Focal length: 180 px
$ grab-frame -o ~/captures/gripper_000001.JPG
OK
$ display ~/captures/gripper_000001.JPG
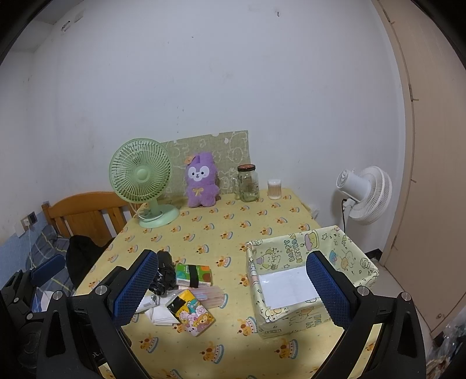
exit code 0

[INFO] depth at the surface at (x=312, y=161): 786 mm.
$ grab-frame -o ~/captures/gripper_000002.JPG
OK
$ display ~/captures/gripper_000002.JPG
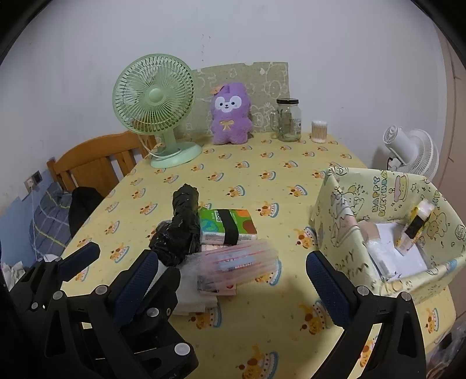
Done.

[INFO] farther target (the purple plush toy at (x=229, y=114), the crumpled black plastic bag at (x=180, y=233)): The purple plush toy.
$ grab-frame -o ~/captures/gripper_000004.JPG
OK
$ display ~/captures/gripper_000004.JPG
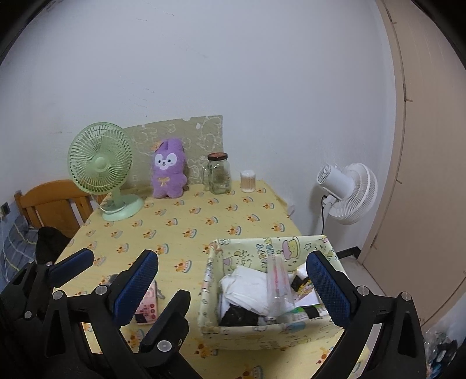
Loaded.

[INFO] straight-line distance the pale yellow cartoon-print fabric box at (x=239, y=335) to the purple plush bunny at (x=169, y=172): 572 mm.
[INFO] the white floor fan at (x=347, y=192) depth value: 644 mm.
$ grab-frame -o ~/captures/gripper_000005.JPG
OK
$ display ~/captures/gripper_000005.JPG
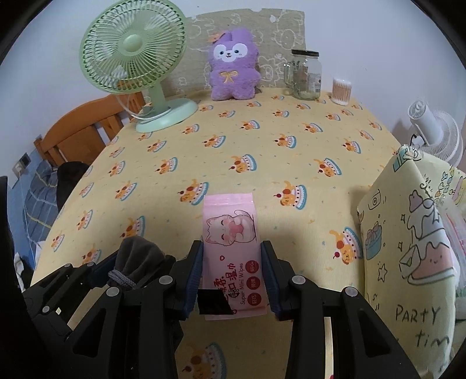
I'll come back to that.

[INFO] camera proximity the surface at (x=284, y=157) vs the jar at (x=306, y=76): The surface at (x=284, y=157).
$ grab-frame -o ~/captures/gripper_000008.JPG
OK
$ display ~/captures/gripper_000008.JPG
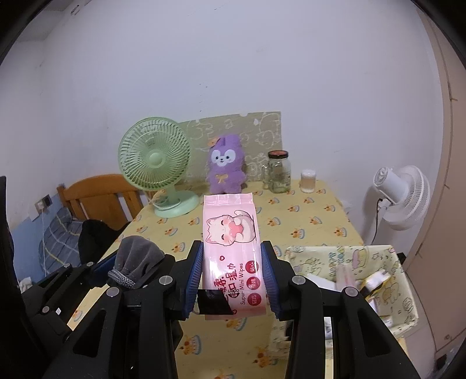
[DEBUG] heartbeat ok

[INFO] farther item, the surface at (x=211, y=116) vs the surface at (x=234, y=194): The surface at (x=211, y=116).
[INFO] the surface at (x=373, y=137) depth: 564 mm.
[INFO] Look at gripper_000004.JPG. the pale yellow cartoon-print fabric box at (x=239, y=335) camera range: 150 mm.
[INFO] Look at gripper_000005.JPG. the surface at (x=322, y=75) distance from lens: 411 mm.
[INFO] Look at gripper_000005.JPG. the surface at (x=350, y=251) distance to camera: 142 mm.
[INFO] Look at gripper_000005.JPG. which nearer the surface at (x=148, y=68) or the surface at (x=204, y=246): The surface at (x=204, y=246).
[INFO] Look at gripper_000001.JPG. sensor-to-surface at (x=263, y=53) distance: 584 mm.
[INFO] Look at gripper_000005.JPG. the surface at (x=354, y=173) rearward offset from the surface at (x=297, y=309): 142 mm.
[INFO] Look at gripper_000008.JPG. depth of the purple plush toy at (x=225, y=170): 622 mm.
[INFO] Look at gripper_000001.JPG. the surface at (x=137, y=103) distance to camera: 652 mm.
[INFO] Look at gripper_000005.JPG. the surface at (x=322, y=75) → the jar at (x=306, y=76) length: 152 mm.
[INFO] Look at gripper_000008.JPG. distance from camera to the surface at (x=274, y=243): 407 mm.
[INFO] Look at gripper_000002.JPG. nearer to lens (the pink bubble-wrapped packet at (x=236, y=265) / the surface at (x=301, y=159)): The pink bubble-wrapped packet at (x=236, y=265).
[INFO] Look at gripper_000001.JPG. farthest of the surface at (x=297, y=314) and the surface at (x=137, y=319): The surface at (x=137, y=319).
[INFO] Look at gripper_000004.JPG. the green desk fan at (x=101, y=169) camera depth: 396 mm.
